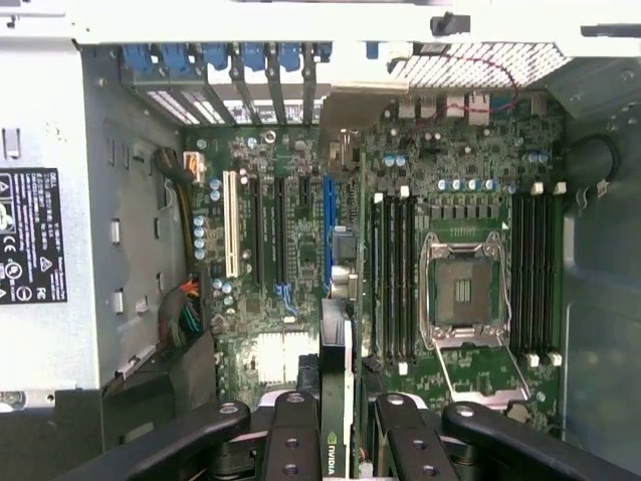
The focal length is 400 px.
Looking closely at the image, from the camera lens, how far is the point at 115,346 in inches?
8.07

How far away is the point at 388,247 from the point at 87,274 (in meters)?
0.223

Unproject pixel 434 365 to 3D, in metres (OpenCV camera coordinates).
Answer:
(0.099, 0.108, 0.340)

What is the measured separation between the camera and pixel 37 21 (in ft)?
0.579

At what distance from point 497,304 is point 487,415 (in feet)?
0.884

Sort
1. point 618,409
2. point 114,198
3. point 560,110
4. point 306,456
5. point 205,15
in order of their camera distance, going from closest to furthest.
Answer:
1. point 306,456
2. point 205,15
3. point 114,198
4. point 618,409
5. point 560,110

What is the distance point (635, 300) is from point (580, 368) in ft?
0.285

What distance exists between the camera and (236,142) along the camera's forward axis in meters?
0.326

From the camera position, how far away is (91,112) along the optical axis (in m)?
0.189

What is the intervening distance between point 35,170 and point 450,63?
237mm

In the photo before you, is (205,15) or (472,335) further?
(472,335)

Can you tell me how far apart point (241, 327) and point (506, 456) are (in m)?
0.267

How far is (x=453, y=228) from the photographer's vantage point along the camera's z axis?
0.336 meters

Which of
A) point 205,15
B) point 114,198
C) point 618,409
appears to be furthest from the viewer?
point 618,409

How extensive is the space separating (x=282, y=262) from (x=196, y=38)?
0.608 feet

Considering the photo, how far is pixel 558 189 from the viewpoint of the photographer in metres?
0.321

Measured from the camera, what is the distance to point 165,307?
26.6cm

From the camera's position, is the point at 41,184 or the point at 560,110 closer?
the point at 41,184

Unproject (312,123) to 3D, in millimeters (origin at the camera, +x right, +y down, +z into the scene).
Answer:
(-6, -95, 322)

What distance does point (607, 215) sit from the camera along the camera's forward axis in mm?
294

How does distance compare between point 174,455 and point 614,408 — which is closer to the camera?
point 174,455

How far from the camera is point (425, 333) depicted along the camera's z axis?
337mm

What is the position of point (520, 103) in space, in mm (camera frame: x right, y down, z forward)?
(166, -113, 326)
